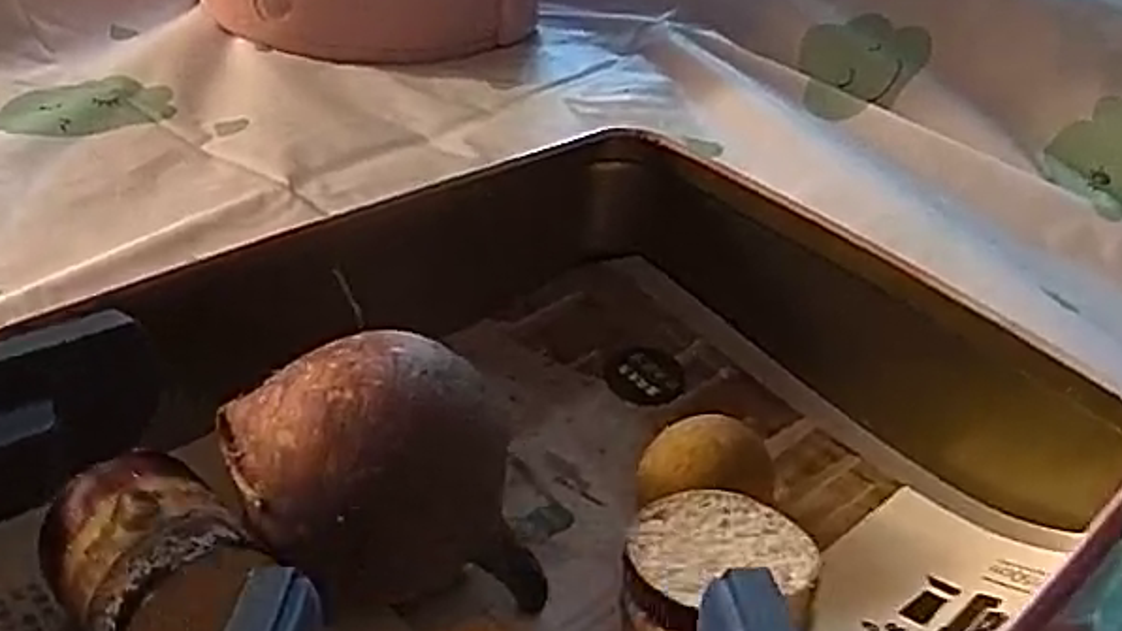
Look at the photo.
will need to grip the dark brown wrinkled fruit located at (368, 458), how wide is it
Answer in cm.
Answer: 4.4
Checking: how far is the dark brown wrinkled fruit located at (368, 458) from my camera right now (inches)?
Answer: 7.1
